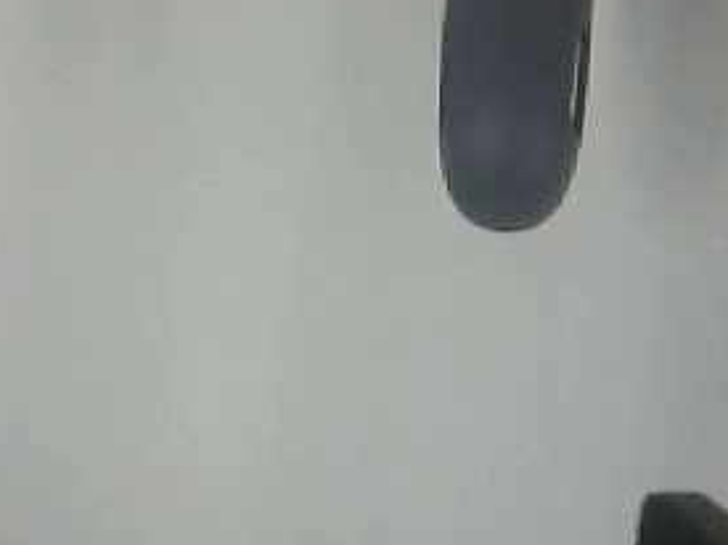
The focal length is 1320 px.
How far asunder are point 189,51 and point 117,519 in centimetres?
14.7

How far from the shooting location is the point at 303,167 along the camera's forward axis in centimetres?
39.7

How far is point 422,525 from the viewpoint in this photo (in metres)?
0.392

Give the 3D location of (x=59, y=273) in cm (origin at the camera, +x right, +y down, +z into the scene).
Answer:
(-9.6, 0.0, 41.1)

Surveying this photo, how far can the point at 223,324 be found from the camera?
0.402m

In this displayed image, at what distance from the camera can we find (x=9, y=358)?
41.4 centimetres

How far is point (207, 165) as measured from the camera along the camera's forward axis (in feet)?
1.320

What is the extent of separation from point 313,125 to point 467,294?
6.8 cm

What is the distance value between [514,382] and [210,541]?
105 mm

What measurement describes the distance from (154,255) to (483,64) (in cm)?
18.1

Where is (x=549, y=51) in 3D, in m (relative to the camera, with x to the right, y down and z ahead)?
(0.035, -0.041, 0.250)

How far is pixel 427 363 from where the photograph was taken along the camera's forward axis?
391 millimetres

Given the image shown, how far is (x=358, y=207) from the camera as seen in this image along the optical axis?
1.294 ft

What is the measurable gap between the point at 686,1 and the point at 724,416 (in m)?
0.117

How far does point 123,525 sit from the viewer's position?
40.8 centimetres

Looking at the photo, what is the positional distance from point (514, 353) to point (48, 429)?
147 mm

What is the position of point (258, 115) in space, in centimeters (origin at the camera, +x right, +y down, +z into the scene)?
(-3.2, -4.8, 39.9)

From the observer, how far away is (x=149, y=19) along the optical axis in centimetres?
40.5
